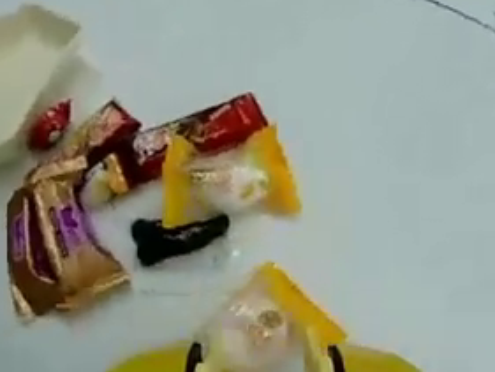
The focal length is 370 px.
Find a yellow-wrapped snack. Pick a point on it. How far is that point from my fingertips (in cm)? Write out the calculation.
Where the fingertips would meet: pixel (298, 334), depth ≈ 12.8 cm
Yellow-wrapped snack: pixel (252, 175), depth ≈ 19.1 cm
Forward = object depth - fingertip depth = 19.1 - 12.8 = 6.3 cm
Right of the fingertips ≈ -1.9 cm
Down from the fingertips ≈ -5.9 cm
Total distance = √(forward² + right² + down²) = √(6.3² + (-1.9)² + (-5.9)²) = 8.8 cm
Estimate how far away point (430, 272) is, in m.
0.178
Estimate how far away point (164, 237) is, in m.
0.180
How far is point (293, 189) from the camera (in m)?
0.197
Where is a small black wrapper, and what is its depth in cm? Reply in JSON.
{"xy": [159, 244], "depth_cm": 18.0}
